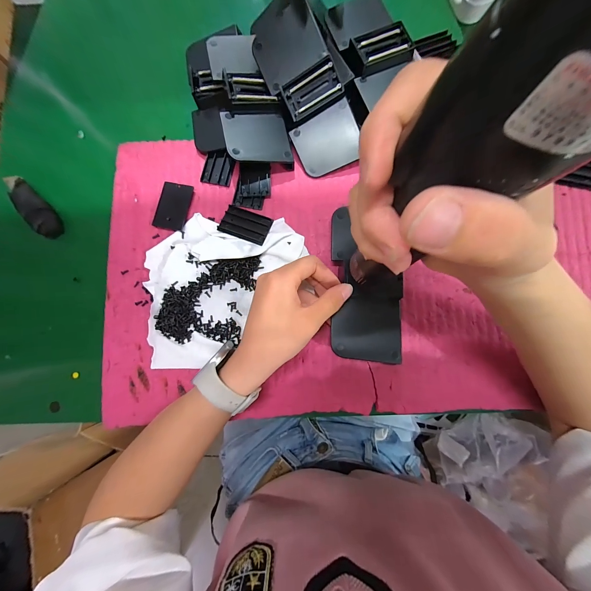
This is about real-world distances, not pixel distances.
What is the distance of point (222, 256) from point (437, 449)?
79.5cm

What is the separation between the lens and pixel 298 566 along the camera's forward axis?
19.8 centimetres

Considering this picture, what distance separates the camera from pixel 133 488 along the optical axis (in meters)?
0.247

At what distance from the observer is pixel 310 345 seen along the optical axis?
281mm

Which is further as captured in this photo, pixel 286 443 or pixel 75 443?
pixel 75 443

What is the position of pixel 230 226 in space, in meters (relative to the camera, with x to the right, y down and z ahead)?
(-0.074, -0.078, 0.293)

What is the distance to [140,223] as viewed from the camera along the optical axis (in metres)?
0.299

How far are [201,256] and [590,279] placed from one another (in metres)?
0.423

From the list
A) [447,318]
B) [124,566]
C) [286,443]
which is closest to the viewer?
[124,566]

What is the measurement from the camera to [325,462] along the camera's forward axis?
36.5 centimetres

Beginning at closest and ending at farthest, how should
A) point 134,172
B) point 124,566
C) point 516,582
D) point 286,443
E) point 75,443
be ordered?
point 516,582, point 124,566, point 134,172, point 286,443, point 75,443

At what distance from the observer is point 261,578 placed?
19.1cm

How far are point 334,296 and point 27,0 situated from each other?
1.891 feet

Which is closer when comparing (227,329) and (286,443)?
(227,329)

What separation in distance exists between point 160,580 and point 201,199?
352mm

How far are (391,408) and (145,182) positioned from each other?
1.235ft

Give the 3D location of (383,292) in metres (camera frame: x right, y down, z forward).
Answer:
(0.090, -0.004, 0.264)

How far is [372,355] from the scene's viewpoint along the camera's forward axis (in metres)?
0.259

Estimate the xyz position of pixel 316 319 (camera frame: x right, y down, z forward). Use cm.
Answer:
(1.8, 2.1, 22.5)

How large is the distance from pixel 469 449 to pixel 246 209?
829 mm

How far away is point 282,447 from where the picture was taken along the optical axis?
16.14 inches

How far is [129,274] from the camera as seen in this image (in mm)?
296

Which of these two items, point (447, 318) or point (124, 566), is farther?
point (447, 318)
